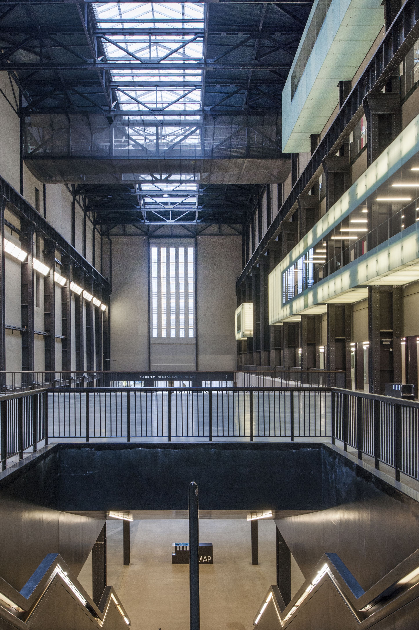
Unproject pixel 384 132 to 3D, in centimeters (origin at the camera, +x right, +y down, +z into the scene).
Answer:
(637, -665, 1949)

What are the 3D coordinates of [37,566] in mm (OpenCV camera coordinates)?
(-3087, 4512, 9720)

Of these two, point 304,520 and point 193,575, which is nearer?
point 193,575

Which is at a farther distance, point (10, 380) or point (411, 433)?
point (10, 380)

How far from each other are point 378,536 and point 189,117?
117 feet

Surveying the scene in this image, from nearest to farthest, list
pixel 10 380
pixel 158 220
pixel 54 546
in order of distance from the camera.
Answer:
pixel 54 546 < pixel 10 380 < pixel 158 220

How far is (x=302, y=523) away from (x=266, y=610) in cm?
443

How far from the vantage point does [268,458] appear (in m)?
11.8

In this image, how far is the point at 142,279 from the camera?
64807 mm

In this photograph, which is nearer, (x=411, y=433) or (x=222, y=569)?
(x=411, y=433)

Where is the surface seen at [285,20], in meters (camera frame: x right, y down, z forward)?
(3.96, -15.42, 27.61)

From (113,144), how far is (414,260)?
23.6m

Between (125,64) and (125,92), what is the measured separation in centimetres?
703

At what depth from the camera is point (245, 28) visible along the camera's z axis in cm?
2783

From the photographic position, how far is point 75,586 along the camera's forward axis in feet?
33.7

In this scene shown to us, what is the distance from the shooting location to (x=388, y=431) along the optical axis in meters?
8.78

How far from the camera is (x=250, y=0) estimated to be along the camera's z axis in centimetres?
2278

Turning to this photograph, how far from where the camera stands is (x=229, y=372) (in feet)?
65.1

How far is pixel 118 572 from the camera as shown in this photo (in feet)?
78.2

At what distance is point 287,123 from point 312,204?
187 inches

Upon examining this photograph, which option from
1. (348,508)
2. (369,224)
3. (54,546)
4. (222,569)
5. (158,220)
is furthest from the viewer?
(158,220)

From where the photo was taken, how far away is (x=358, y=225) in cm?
2154

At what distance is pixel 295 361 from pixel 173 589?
18.5 m
